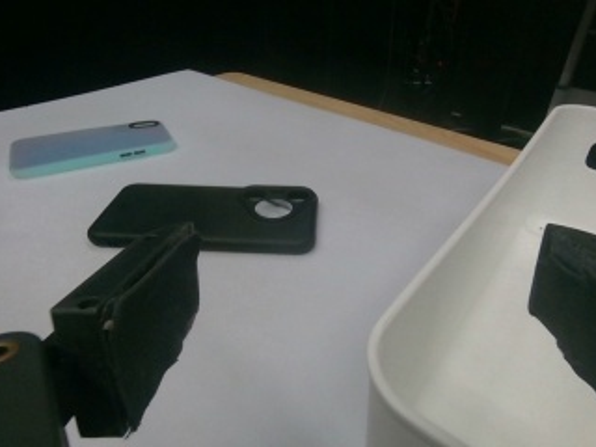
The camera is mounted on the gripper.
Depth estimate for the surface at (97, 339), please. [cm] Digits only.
6.3
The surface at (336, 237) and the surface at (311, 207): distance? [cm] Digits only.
3.2
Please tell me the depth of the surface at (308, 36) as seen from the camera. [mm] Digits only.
1534
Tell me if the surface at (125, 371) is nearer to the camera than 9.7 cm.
yes
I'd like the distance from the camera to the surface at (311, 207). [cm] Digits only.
31.7
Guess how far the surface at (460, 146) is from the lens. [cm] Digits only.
48.4
